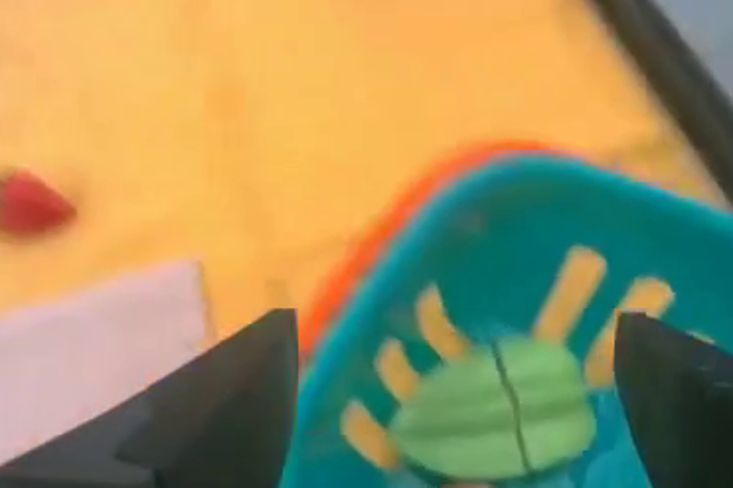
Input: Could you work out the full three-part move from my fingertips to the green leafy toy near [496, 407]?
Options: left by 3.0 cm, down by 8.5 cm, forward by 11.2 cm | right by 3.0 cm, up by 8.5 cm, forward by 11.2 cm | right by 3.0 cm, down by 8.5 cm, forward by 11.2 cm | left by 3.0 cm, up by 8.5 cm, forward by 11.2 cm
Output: right by 3.0 cm, down by 8.5 cm, forward by 11.2 cm
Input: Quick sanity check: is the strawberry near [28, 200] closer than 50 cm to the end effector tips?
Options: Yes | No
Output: Yes
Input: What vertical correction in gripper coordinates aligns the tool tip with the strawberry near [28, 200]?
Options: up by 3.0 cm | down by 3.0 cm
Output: down by 3.0 cm
